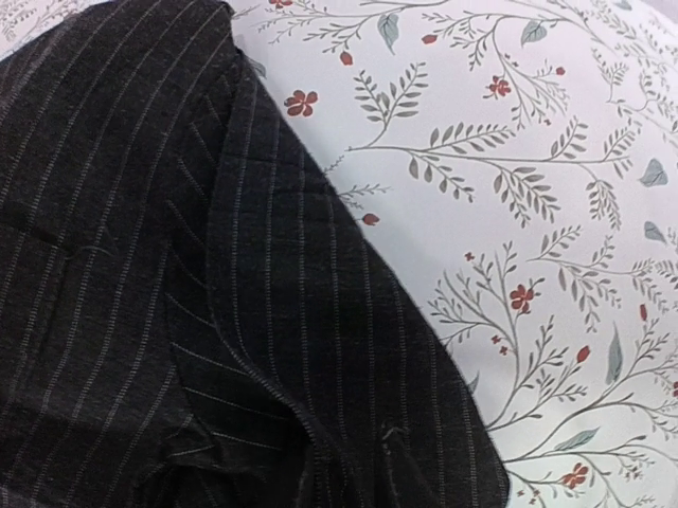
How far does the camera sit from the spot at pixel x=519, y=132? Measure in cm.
16.6 cm or so.
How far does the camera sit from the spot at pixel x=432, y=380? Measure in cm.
13.4 cm or so.
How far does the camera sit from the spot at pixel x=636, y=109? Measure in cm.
17.0 cm or so.
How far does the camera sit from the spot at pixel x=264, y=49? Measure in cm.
17.5 cm or so.
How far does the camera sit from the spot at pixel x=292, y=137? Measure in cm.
15.5 cm or so.
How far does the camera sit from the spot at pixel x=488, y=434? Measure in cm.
14.0 cm or so.
